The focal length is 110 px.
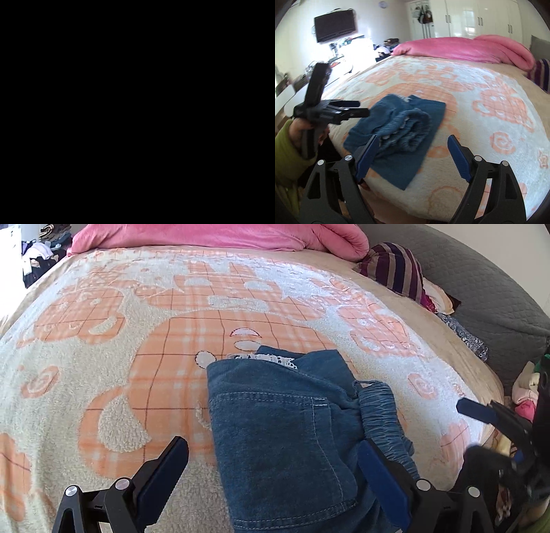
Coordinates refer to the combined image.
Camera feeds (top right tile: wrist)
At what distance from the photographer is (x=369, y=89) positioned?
46.4cm

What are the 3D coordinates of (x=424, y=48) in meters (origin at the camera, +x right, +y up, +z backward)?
(0.110, 0.553, -0.840)

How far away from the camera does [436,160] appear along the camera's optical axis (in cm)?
17.8

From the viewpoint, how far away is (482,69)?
51.7 centimetres

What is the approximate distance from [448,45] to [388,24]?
2.251m

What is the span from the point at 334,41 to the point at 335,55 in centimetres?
26.1

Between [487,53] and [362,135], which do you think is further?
[487,53]

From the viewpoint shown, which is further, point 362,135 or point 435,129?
point 435,129

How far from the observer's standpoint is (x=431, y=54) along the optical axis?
32.44 inches

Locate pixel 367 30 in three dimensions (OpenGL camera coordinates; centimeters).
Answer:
(-94.8, 166.9, -159.5)

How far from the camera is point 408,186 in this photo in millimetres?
148

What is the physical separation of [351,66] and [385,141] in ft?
5.293

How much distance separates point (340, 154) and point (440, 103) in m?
0.330

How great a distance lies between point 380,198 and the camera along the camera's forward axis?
0.485 ft

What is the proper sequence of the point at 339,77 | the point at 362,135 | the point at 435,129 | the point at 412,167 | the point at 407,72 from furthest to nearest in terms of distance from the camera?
1. the point at 339,77
2. the point at 407,72
3. the point at 435,129
4. the point at 362,135
5. the point at 412,167

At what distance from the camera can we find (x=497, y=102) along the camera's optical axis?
0.270m

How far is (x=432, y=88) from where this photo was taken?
39.0 centimetres
